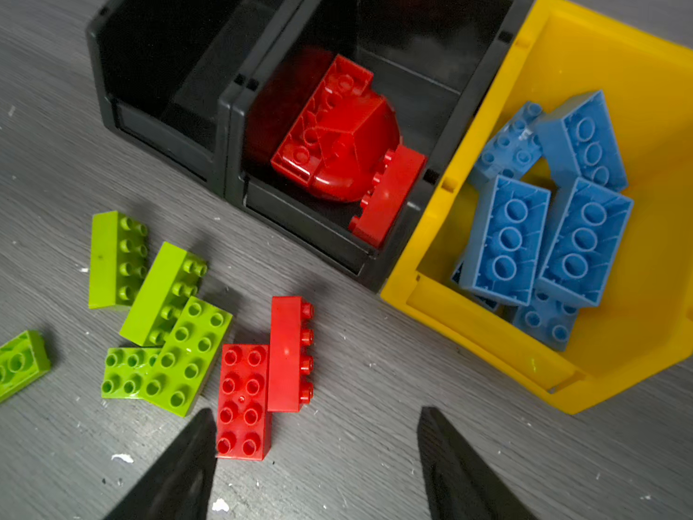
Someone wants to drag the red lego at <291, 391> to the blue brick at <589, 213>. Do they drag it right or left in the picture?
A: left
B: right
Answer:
B: right
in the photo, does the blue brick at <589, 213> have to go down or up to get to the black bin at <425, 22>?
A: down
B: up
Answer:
B: up
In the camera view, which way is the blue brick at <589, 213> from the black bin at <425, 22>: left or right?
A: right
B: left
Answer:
A: right
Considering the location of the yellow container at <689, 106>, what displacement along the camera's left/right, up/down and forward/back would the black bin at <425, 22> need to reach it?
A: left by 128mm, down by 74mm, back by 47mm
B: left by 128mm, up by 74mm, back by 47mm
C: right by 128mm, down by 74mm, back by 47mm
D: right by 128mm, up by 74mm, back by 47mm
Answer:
C: right by 128mm, down by 74mm, back by 47mm
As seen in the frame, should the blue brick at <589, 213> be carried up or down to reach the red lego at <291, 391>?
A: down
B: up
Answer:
A: down
